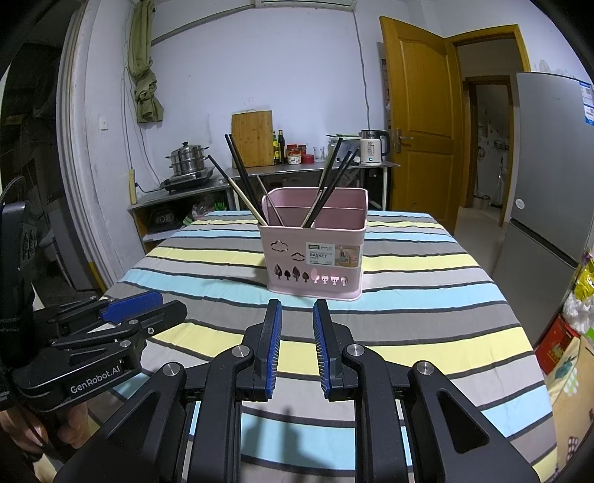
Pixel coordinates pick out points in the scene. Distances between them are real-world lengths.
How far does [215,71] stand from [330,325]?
1950mm

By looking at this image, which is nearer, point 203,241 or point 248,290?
point 248,290

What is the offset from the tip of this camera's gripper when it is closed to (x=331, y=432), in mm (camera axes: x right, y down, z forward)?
(31, 130, 27)

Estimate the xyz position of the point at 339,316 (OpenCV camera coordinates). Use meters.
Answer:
(0.058, 0.088, 0.288)

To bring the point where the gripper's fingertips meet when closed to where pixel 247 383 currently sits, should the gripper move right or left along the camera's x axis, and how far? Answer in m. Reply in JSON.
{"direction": "left", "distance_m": 0.017}

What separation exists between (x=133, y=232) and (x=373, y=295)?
1528 millimetres

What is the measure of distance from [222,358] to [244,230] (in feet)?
1.685

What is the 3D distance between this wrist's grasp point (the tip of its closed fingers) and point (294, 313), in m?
0.181

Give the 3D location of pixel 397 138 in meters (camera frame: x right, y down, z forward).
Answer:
(0.729, -0.799, 1.386)

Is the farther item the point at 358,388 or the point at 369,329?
the point at 369,329

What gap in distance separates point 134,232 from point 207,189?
0.612 m

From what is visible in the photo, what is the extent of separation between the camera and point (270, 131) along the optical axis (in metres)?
1.527

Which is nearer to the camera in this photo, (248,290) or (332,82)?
(248,290)

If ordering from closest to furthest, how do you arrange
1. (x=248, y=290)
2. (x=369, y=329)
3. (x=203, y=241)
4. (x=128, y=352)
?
(x=128, y=352) < (x=369, y=329) < (x=248, y=290) < (x=203, y=241)

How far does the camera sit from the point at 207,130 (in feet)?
4.938

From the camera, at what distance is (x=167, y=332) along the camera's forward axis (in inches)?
10.81

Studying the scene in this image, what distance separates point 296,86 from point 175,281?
1714 mm

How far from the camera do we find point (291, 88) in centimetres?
145.1

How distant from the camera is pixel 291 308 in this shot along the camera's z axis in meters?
0.310

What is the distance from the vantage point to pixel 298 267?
0.320 meters

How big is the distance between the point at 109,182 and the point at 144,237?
484mm

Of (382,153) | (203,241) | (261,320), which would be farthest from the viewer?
(382,153)

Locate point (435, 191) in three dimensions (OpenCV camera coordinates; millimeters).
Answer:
(1184, -490, 1633)

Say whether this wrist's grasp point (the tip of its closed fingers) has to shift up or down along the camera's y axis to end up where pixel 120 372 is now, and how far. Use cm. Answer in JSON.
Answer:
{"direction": "down", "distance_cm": 2.6}

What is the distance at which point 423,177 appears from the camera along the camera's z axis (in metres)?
1.556

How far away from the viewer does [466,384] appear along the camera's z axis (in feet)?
0.531

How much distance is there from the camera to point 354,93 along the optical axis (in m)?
1.511
